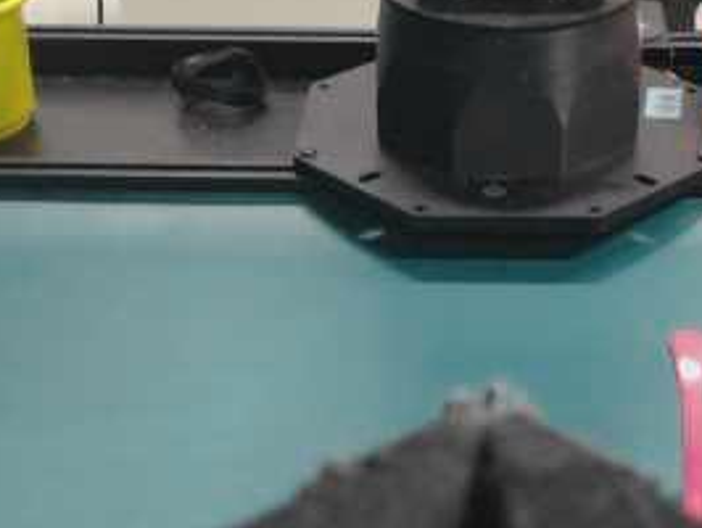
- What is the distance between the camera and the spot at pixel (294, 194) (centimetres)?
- 81.1 cm.
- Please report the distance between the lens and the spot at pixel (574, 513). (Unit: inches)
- 3.6 in.
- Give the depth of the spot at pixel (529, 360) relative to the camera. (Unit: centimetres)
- 67.8 cm.
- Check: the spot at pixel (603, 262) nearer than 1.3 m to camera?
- Yes.
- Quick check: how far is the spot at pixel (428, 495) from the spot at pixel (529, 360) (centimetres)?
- 58.6 cm.
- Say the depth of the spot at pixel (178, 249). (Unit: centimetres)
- 76.7 cm.
